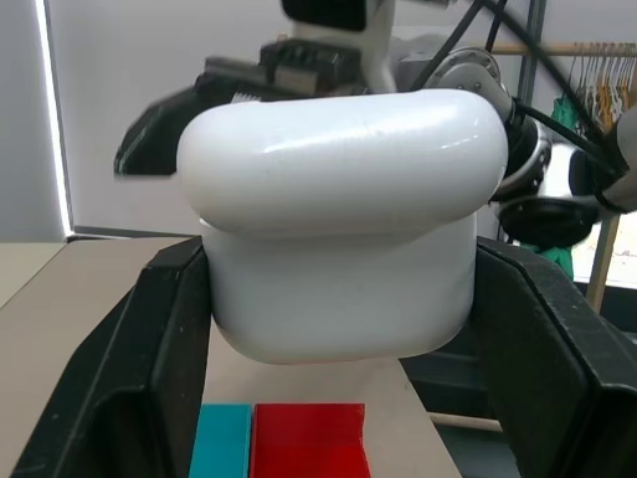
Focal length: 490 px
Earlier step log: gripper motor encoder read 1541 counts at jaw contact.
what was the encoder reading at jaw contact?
It read 1541 counts at jaw contact.
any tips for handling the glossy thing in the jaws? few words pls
Grip gently, keep it level.
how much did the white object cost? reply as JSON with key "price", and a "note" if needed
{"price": null, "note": "can't tell the price from the photo"}
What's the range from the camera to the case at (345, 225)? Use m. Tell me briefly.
In this image, the depth of the case at (345, 225) is roughly 0.080 metres.
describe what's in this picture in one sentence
A black two-jaw gripper is holding a glossy white rounded object above a table with a teal item and a red item on it, with robot arm parts and a rack of hangers in the background.
